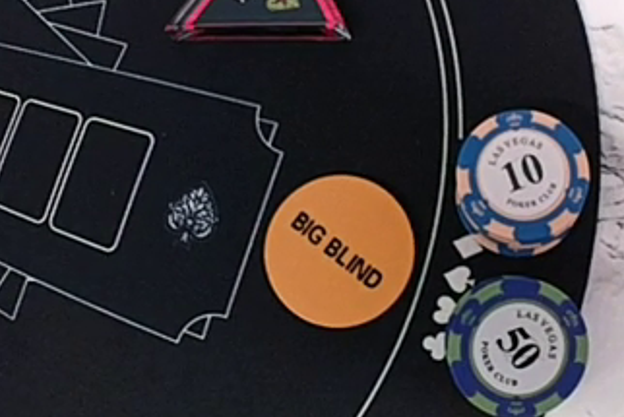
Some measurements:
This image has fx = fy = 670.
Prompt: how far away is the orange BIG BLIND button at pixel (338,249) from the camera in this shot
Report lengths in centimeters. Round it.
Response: I'd estimate 21 centimeters.

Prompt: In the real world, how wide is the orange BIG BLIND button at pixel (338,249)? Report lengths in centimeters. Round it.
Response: About 5 centimeters across.

